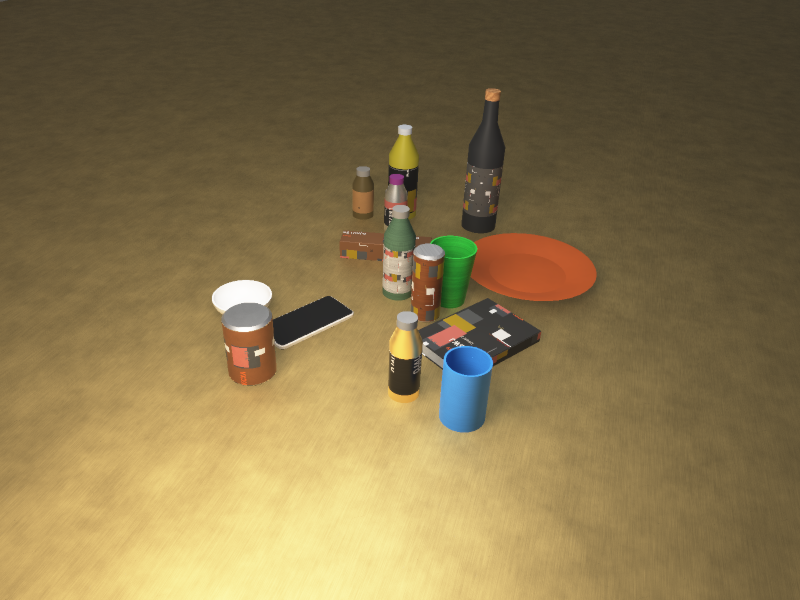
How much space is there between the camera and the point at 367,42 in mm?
2938

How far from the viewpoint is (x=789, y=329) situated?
120.9 cm

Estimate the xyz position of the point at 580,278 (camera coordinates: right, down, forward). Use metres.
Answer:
(0.351, -0.042, 1.306)

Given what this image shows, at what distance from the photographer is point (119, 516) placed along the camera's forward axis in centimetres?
82.1

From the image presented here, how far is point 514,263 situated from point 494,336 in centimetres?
28.6

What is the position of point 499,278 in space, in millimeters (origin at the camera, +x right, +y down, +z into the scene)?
(194, -42, 1312)

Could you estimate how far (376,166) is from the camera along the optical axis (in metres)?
1.772

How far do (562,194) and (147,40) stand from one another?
6.711 feet

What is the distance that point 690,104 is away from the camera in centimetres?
233.9

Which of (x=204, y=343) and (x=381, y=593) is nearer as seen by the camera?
(x=381, y=593)

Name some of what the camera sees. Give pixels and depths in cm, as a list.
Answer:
- bottle (406, 165): 144.5 cm
- bowl (241, 294): 121.9 cm

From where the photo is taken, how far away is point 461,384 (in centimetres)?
91.5

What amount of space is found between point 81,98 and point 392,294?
1.505 meters

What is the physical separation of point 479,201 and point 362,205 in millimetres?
260

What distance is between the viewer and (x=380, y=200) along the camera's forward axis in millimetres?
1599

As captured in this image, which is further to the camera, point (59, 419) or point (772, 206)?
point (772, 206)

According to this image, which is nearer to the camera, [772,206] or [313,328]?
[313,328]

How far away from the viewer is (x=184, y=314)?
1180 mm
